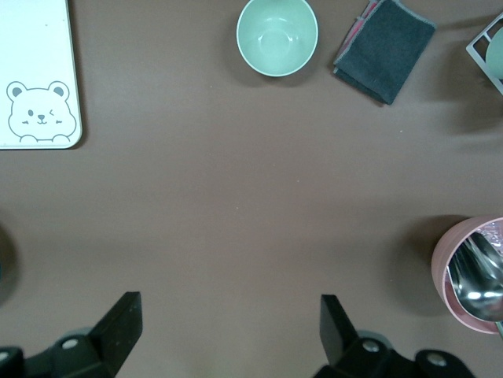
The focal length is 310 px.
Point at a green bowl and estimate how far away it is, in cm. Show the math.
Position in the image: (277, 33)
Endpoints: (236, 38), (317, 38)
Size in the image = 317 - 236 = 81 px
Actual size ≈ 11.9 cm
Depth = focal length · actual size / size in the image = 310 · 11.9 / 81 = 45.5 cm
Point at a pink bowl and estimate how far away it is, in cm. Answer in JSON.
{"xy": [454, 236], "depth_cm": 47.6}
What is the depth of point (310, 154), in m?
0.526
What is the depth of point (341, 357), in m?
0.102
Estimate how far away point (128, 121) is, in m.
0.517
